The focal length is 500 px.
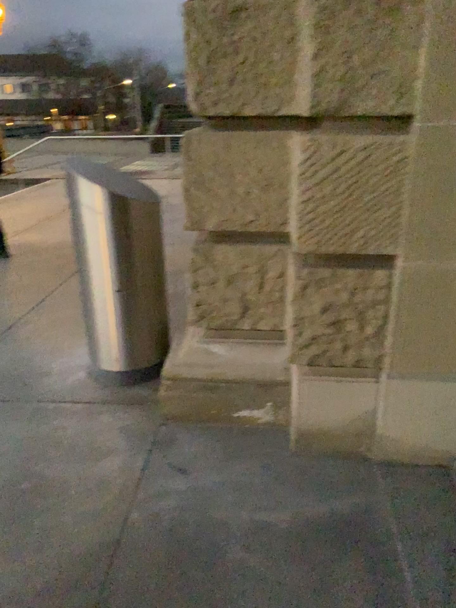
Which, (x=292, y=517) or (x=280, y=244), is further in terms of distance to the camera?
(x=280, y=244)

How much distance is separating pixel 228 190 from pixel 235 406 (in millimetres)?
1076

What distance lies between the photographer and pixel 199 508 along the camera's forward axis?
206cm

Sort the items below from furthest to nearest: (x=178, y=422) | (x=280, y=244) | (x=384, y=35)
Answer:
(x=178, y=422), (x=280, y=244), (x=384, y=35)

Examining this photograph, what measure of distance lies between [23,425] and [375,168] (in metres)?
2.11

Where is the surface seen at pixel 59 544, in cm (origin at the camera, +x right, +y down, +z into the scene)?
(-63, 93, 190)

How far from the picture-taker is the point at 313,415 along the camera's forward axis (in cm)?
232

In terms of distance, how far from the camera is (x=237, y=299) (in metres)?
2.50

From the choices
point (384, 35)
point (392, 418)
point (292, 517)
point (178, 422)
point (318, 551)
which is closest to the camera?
point (384, 35)

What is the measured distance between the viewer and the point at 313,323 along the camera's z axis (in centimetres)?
212

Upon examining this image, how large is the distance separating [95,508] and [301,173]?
157 centimetres

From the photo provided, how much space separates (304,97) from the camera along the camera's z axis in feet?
6.07

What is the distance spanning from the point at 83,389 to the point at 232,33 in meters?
2.03

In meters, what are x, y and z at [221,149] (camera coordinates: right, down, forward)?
(-0.03, -0.66, 2.26)

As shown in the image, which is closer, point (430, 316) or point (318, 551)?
point (318, 551)

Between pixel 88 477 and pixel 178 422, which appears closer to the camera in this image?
pixel 88 477

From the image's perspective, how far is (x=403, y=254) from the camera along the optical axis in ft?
6.44

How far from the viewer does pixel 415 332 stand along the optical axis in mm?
2074

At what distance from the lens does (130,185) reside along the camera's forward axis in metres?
2.84

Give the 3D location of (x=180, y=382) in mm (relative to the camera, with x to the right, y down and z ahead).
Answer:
(-237, 433, 2568)

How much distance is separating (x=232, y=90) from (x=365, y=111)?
614 mm

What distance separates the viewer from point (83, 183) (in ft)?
8.70

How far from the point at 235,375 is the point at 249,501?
0.64 meters
